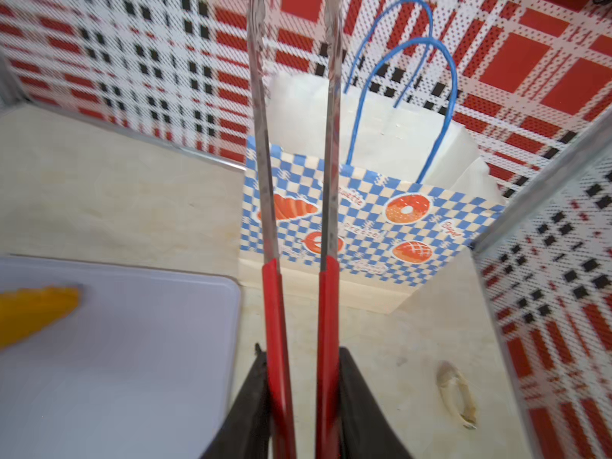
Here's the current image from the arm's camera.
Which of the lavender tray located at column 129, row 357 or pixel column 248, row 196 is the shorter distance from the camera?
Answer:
pixel column 248, row 196
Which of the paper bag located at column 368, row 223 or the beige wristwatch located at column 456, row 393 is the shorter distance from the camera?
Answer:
the paper bag
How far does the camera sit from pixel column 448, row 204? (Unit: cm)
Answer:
27 centimeters
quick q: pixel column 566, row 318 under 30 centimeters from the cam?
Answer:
no
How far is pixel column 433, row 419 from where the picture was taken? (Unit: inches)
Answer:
15 inches
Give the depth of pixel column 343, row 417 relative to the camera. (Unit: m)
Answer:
0.07 meters
